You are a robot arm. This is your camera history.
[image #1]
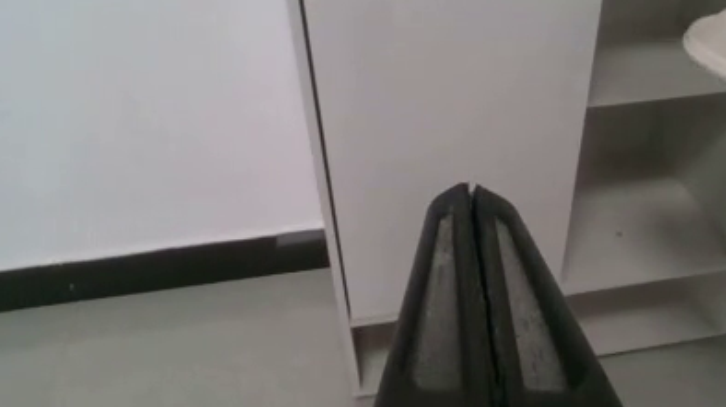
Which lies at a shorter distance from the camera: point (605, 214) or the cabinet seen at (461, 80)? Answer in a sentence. Comparing how far point (605, 214) and the cabinet seen at (461, 80) are from the camera, the nearer is the cabinet seen at (461, 80).
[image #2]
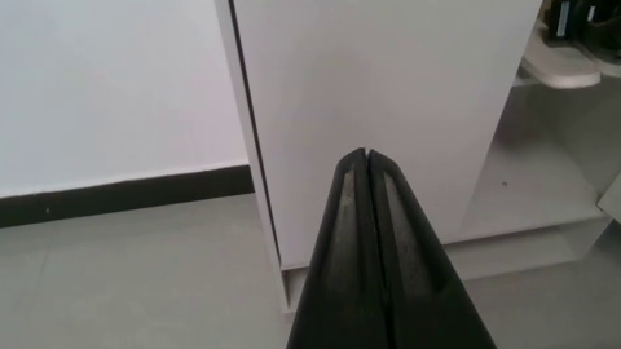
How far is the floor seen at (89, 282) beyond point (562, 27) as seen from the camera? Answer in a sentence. The distance from the camera to the floor seen at (89, 282) exceeds that to point (562, 27) by 0.249 m.
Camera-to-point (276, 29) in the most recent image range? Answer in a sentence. Point (276, 29) in the most recent image is at a depth of 0.281 m.
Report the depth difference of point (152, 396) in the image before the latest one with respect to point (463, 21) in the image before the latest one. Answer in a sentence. Along the optical axis, point (152, 396) in the image before the latest one is offset behind point (463, 21) in the image before the latest one by 0.280 m.
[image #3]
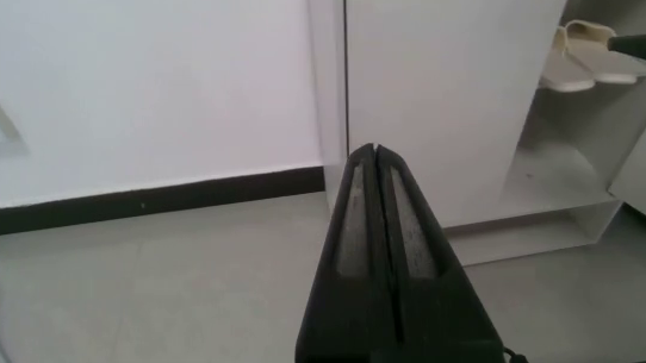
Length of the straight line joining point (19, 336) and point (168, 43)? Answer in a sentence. Taking depth into account, point (19, 336) and point (168, 43) are 0.518 m apart.
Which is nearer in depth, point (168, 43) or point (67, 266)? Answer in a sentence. Between point (67, 266) and point (168, 43), the nearer to the camera turns out to be point (168, 43).
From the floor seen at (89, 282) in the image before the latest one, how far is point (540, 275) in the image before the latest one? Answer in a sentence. As the crow flies, the floor seen at (89, 282) in the image before the latest one to point (540, 275) in the image before the latest one is 0.681 m.
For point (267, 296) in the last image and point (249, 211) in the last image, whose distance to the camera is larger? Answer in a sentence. For point (267, 296) in the last image versus point (249, 211) in the last image, the deeper object is point (249, 211) in the last image.
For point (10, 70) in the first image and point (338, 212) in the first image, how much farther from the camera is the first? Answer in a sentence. Along the optical axis, point (10, 70) in the first image lies beyond point (338, 212) in the first image by 0.161 m.
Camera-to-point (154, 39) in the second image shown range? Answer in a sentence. The photo places point (154, 39) in the second image shown at a depth of 0.532 m.
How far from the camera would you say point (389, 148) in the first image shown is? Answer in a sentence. The z-distance from the camera to point (389, 148) in the first image shown is 0.498 m.
